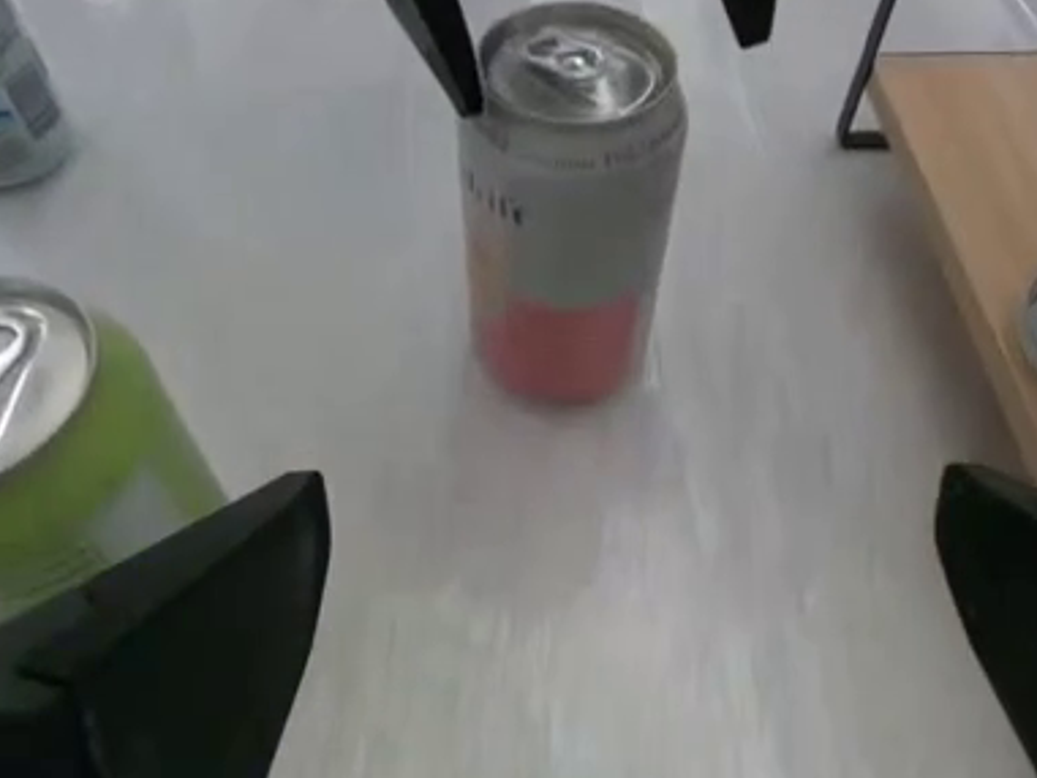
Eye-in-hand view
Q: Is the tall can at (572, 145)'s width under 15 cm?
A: yes
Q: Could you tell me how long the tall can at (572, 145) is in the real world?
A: It's 12.9 cm long.
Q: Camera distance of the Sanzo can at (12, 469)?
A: It's 16.5 cm away.
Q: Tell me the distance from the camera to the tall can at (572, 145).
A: Maybe 23.0 cm.
